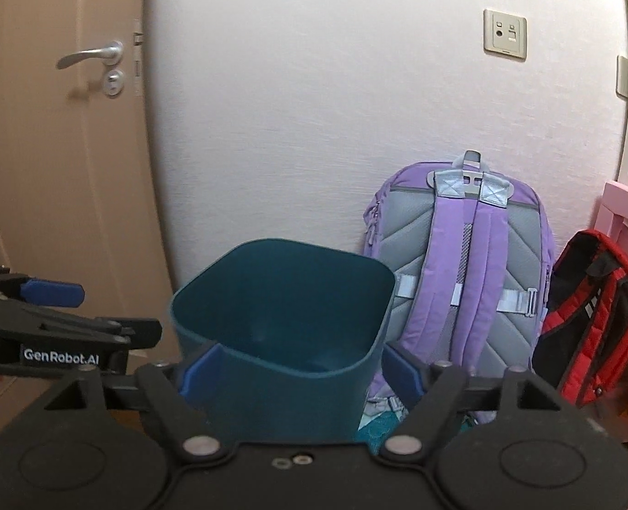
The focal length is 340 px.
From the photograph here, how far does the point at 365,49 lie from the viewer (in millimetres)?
541

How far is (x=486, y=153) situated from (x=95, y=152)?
31.01 inches

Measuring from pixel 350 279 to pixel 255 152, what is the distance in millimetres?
378

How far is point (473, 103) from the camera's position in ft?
1.74

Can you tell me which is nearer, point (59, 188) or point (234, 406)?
point (234, 406)

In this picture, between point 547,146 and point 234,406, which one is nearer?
point 234,406

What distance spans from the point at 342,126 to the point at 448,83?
22.0 centimetres

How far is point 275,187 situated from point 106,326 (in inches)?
23.95

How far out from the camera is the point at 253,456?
0.176 feet

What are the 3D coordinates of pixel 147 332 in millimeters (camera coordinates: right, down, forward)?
(-97, 44, 179)

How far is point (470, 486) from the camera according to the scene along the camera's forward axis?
4.2 centimetres

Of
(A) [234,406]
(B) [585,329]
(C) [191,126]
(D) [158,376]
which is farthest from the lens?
(C) [191,126]

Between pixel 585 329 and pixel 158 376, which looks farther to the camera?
pixel 585 329

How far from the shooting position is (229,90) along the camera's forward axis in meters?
0.64

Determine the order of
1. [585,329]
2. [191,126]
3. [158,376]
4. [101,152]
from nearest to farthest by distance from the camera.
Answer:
[158,376]
[585,329]
[101,152]
[191,126]

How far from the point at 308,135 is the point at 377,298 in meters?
0.37

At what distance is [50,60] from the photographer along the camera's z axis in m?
0.50

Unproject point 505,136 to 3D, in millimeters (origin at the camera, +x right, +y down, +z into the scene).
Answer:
(355, -221, 538)

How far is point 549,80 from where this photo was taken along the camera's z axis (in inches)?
18.02

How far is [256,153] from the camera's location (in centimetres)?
69.4

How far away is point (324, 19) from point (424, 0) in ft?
0.63

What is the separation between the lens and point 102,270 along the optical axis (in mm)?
746

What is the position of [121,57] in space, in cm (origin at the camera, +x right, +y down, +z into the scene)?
(-36.4, -38.5, 50.3)
